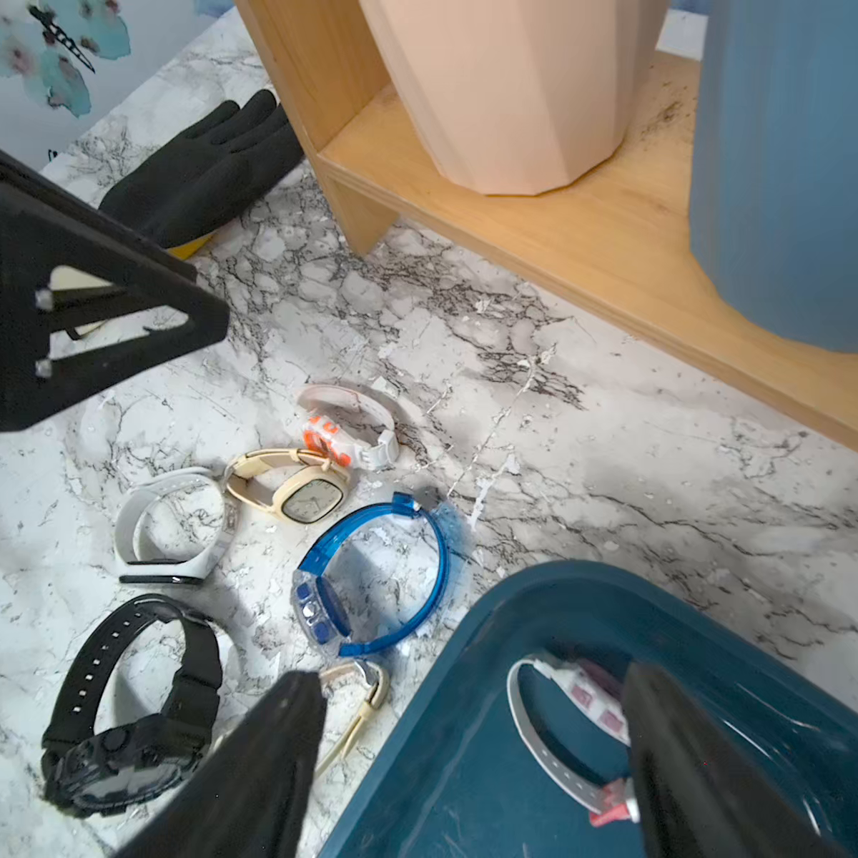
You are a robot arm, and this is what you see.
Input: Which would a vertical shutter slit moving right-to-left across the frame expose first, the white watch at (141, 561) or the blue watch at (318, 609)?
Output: the blue watch
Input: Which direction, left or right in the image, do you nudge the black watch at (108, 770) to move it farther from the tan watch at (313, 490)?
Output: left
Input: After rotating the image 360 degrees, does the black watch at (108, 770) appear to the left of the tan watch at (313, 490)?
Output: yes
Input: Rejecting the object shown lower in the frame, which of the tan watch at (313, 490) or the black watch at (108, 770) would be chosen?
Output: the tan watch
